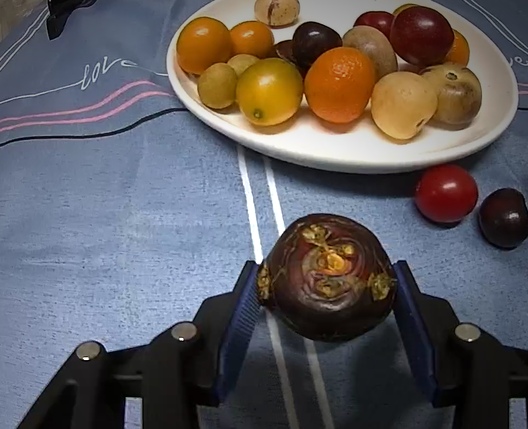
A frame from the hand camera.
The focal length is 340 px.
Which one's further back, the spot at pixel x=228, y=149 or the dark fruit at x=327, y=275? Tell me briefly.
It would be the spot at pixel x=228, y=149.

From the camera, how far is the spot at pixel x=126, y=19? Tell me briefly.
Approximately 31.2 centimeters.

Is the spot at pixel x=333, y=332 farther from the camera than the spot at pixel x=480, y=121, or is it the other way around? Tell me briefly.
Farther: the spot at pixel x=480, y=121

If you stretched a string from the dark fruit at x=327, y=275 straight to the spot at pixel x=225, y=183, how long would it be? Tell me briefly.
My estimate is 9.4 centimeters.

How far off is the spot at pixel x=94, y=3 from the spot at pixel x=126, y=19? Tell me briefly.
14.5 centimeters

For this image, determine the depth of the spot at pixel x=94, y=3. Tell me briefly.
I'd say 37.8 centimeters.

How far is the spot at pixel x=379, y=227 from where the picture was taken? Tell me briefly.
Roughly 15.9 centimeters.

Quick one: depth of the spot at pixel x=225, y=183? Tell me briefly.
It's roughly 18.0 centimeters from the lens.

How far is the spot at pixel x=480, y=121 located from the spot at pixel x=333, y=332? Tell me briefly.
It's about 16.8 centimeters.

